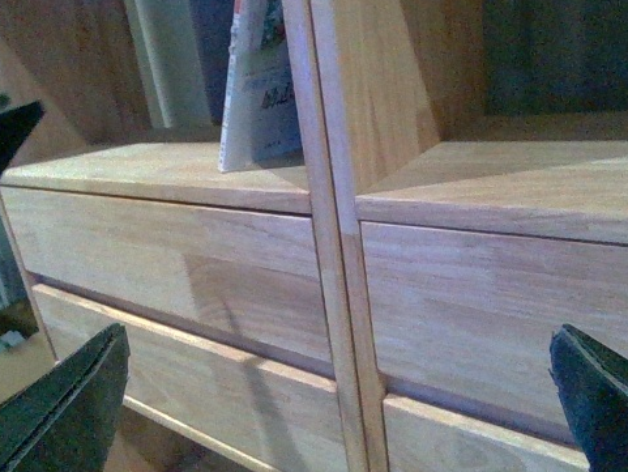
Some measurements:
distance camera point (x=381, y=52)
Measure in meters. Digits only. 0.381
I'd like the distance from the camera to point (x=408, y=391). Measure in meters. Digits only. 0.443
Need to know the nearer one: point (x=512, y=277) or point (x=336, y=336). point (x=512, y=277)
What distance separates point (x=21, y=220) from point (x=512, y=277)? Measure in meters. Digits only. 0.658
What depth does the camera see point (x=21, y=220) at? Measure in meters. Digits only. 0.713
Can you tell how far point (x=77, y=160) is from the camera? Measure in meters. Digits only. 0.695
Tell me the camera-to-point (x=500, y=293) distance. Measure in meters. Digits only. 0.348
